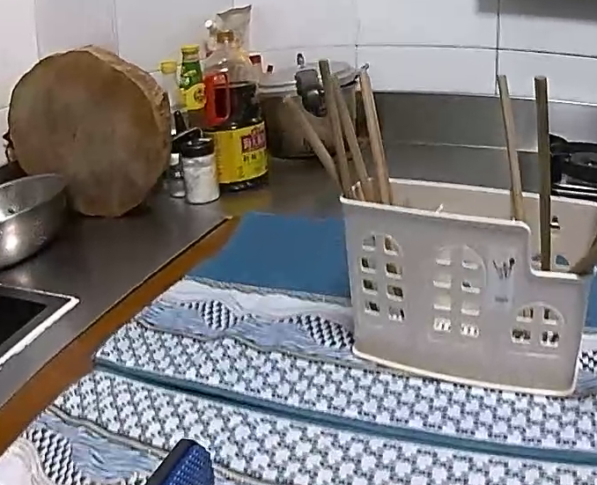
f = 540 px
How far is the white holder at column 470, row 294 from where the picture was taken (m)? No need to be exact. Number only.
0.38
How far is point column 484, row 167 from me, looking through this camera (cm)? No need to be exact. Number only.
102
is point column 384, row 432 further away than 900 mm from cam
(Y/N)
N
